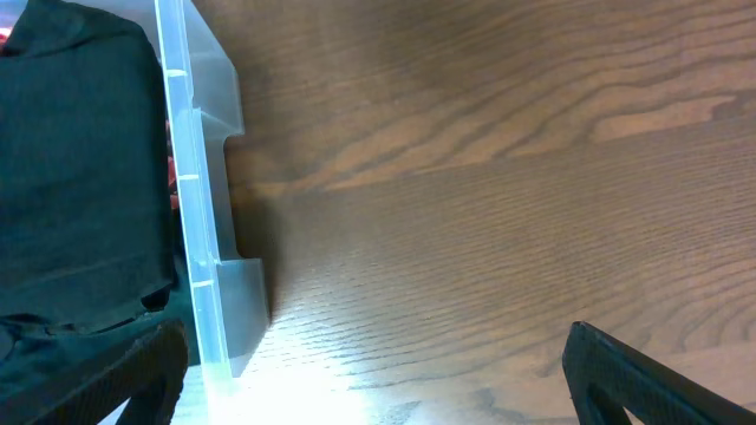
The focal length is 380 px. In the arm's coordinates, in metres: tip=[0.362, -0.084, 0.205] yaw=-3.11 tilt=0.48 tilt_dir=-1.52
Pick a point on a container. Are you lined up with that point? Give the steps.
Container: pixel (214, 281)
Where the gripper would land: (377, 268)
Offset right in the image: about -0.078 m
Offset up in the image: about 0.005 m, after correcting for the viewing angle (in raw pixels, the point is below the landing spot)
Image right, in the arm's axes = (cos(yaw), sin(yaw)) = (cos(-3.11), sin(-3.11)) = (-1.000, -0.032)
Image up, in the arm's axes = (-sin(yaw), cos(yaw)) = (0.032, -1.000)
Move = offset right * image right + offset up * image up = -0.078 * (-1.000, -0.032) + 0.005 * (0.032, -1.000) = (0.078, -0.003) m
New position = tip + move = (0.362, -0.084) + (0.078, -0.003) = (0.440, -0.087) m
Distance to move = sqrt(0.078^2 + (-0.003)^2) = 0.078 m
Lined up (within 0.02 m)? 0.078 >= 0.02, so no
